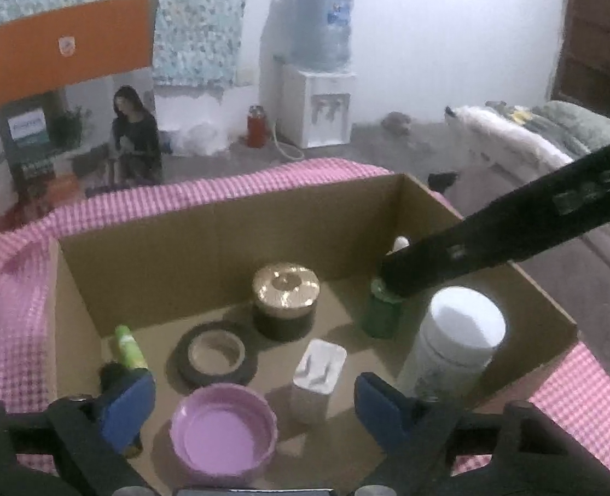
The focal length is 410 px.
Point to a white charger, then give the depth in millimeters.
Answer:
[318,375], 255 millimeters

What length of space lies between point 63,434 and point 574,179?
145 mm

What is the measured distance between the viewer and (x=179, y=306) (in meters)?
0.344

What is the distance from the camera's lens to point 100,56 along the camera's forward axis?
2.826 ft

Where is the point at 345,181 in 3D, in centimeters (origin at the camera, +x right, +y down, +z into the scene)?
(3.5, -5.7, 35.1)

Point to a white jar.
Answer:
(456, 342)

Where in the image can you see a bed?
[555,134]

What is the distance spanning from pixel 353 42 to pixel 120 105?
4.150 ft

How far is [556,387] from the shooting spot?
32.0cm

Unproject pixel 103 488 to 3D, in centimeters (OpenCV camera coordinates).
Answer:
(-3.4, 4.1, 5.6)

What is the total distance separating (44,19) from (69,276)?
0.839 metres

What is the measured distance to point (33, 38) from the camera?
723 mm

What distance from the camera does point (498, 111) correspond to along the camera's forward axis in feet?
2.617

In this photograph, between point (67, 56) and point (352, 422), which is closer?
point (352, 422)

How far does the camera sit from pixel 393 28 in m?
1.842

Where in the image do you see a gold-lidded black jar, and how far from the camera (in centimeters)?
(285, 299), 32.3 centimeters

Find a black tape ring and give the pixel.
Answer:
[214, 353]

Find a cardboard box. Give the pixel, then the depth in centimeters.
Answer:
(155, 249), 30.4 centimeters

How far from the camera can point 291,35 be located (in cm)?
166.9

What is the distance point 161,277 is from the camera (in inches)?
12.57

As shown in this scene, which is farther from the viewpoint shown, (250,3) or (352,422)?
(250,3)

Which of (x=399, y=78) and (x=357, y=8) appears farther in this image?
(x=399, y=78)

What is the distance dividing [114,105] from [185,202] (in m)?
0.690
